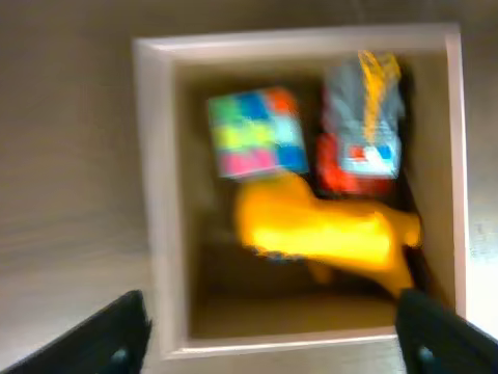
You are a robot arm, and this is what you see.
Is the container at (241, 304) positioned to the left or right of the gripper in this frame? left
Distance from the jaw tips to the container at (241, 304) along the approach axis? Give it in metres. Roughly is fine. 0.14 m
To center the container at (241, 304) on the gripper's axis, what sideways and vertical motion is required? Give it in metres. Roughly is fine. left 0.03 m / down 0.14 m
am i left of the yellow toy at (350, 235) yes
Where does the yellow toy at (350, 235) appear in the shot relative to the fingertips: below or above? above
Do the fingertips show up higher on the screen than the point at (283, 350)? yes
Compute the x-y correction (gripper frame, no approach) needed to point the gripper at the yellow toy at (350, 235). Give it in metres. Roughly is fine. right 0.05 m / down 0.06 m
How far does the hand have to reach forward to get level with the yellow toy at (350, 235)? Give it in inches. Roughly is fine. 5 in
